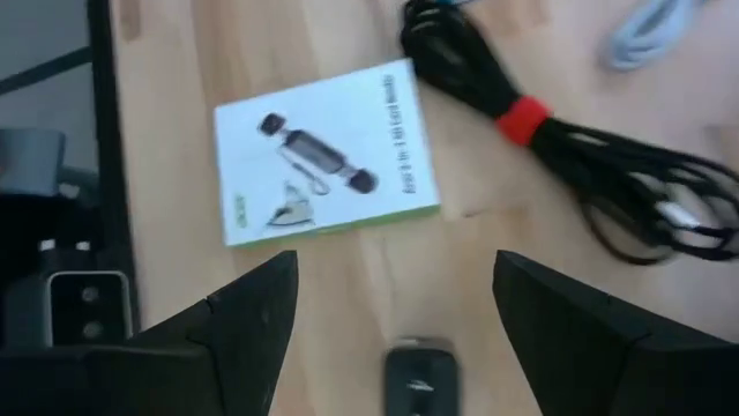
Distance from the fingertips to the small black cube: 0.063 m.
